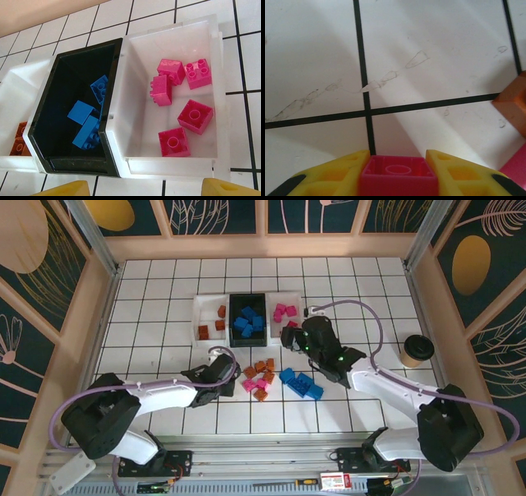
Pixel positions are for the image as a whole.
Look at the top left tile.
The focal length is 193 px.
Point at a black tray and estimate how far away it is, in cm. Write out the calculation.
Position in the image: (64, 73)
Edge pixels: (72, 173), (75, 50)
Apparent span = sqrt((75 - 72)**2 + (173 - 50)**2) = 123 px
True span ~ 18.2 cm
Distance from the camera = focal length * true span / apparent span = 193 * 18.2 / 123 = 28.6 cm
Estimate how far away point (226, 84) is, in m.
0.26
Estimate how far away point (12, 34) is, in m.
0.61
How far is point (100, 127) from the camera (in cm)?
21.2
